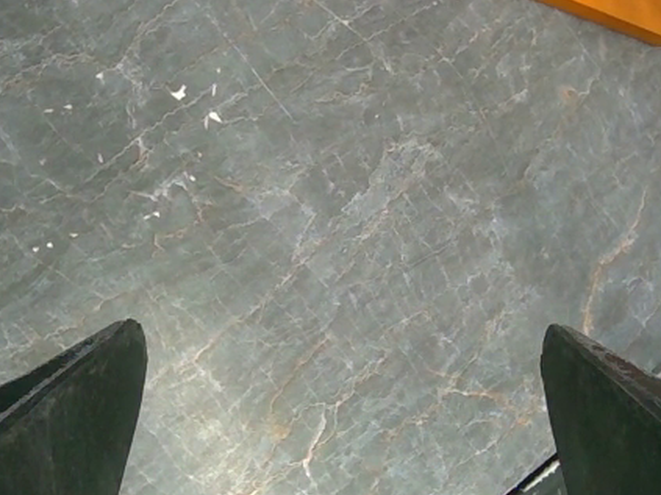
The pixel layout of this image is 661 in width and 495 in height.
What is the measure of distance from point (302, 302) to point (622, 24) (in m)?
0.424

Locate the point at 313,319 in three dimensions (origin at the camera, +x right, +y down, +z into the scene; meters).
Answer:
(-0.011, 0.047, 0.439)

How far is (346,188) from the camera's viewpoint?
46.3cm

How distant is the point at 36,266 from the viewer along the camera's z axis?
36.0cm

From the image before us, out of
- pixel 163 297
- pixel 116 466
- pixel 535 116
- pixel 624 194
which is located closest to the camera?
pixel 116 466

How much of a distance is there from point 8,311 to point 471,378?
315 mm

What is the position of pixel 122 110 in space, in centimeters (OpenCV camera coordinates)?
(-11.9, -7.9, 39.2)

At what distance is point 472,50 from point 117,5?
0.276 meters

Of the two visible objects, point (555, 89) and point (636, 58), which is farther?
point (636, 58)

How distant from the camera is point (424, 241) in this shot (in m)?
0.491

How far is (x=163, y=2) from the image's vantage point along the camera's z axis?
41.1cm

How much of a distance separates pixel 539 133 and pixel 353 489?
12.92 inches

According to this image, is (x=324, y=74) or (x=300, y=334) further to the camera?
(x=324, y=74)

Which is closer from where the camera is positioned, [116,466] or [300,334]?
[116,466]

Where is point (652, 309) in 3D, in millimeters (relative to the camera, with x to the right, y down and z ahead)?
(302, 58, 620)

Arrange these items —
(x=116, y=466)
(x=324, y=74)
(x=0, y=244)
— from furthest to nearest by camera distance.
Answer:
(x=324, y=74), (x=0, y=244), (x=116, y=466)

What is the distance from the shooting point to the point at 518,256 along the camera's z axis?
53.8 cm

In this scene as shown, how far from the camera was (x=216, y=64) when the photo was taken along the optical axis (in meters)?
0.424

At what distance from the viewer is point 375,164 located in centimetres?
47.7

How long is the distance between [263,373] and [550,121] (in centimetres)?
33.7

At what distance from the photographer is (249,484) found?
0.405 m

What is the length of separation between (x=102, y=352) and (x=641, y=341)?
58.6 centimetres

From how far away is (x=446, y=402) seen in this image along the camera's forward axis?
0.485 m
